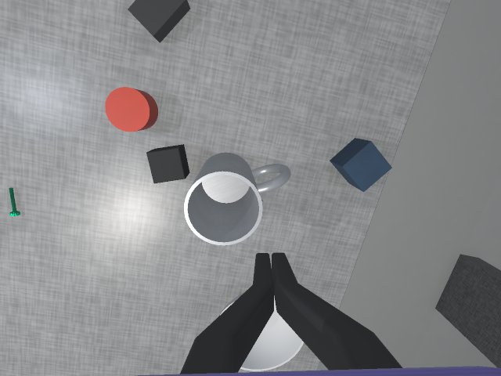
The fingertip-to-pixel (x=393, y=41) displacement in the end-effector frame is 6 inches right, 5 inches up and 9 inches forward.
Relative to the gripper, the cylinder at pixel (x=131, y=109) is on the left.
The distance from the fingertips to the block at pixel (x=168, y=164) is 8 inches.
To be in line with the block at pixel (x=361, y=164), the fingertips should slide 5 inches right.
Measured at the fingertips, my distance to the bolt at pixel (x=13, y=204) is 14 inches.
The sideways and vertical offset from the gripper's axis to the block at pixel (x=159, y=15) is 4 inches left and 6 inches up.
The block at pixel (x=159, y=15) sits 10 inches from the camera.
